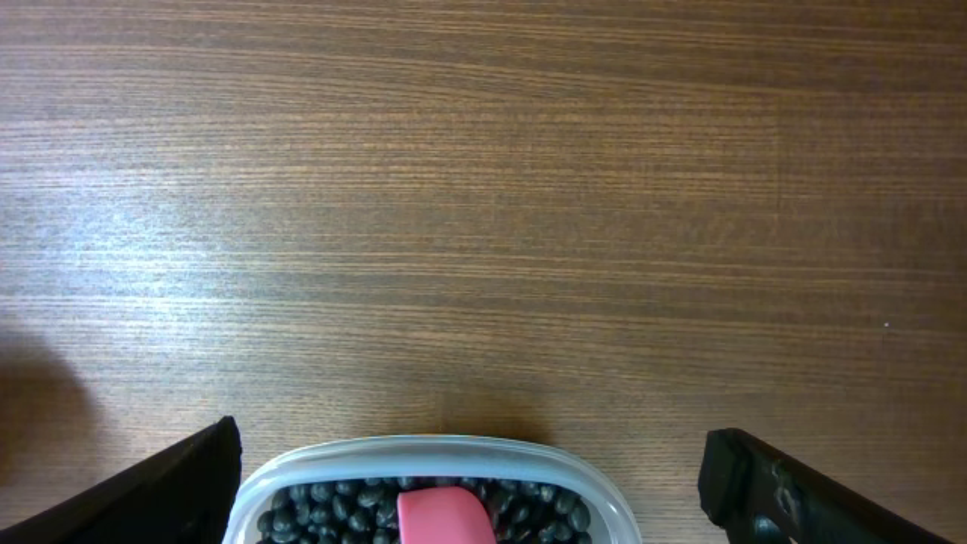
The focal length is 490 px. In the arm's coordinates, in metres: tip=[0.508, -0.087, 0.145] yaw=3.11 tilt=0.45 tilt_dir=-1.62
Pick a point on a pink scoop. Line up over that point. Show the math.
Pink scoop: at (444, 519)
Where the gripper would land: (477, 347)
Gap right in the picture: about -0.012 m
Gap up in the picture: about -0.057 m
Picture right, in the arm's axes = (cos(yaw), sin(yaw)) = (cos(3.11), sin(3.11)) = (-1.000, 0.032)
Picture up, in the arm's axes = (-sin(yaw), cos(yaw)) = (-0.032, -1.000)
Move = gap right * picture right + gap up * picture up = -0.012 * (-1.000, 0.032) + (-0.057) * (-0.032, -1.000) = (0.014, 0.057) m
New position = tip + move = (0.508, -0.087) + (0.014, 0.057) = (0.522, -0.030) m
Distance to move = sqrt(0.014^2 + 0.057^2) = 0.059 m
Lined up to begin with (within 0.02 m)? 0.059 >= 0.02, so no
